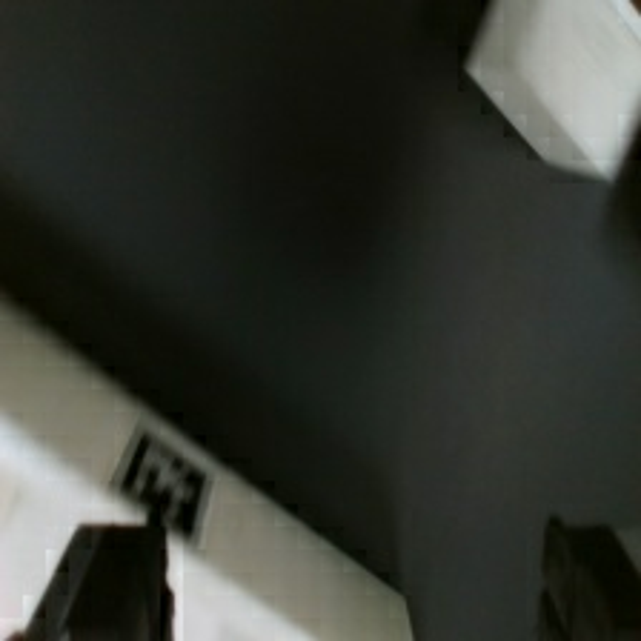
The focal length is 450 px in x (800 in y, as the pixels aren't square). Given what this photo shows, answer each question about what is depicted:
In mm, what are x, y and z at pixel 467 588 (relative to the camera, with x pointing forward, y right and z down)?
(158, 50, 53)

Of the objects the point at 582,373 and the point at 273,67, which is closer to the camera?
the point at 273,67

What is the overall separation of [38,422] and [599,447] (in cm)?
17.6

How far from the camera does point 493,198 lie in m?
0.140

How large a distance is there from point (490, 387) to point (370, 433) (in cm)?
4.1

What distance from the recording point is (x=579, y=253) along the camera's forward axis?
145 millimetres

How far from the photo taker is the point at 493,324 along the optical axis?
5.76 inches

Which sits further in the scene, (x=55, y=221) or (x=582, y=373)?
(x=582, y=373)

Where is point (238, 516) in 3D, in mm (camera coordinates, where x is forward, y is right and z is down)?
(139, -26, 35)

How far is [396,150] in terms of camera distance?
0.443 ft

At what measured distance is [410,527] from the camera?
0.501 feet

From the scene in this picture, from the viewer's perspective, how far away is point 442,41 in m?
0.132

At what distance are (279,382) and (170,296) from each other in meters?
0.036

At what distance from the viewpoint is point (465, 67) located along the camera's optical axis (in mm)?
133

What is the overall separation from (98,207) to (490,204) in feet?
0.384

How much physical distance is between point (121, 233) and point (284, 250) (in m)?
0.047

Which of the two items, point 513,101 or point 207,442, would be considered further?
point 207,442

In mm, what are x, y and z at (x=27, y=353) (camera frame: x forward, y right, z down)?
(130, -86, 6)

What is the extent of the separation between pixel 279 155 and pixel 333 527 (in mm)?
71

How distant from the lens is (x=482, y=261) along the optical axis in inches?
5.62

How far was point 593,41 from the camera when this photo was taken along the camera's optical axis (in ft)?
0.343
